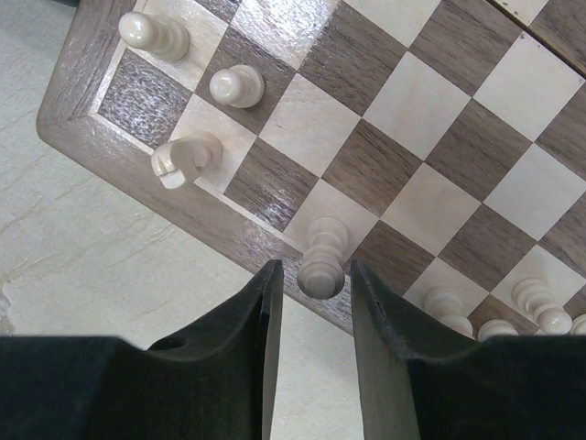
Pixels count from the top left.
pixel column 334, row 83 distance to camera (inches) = 6.0
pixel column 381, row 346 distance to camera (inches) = 3.0
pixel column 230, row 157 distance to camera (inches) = 6.6
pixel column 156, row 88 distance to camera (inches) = 6.4
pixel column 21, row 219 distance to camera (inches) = 8.7
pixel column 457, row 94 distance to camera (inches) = 5.8
